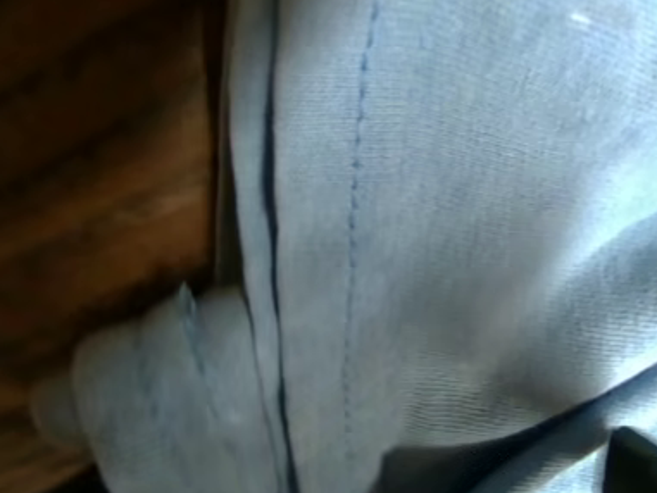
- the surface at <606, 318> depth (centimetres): 10
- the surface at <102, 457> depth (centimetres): 8
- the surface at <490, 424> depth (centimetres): 11
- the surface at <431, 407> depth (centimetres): 10
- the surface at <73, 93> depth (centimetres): 7
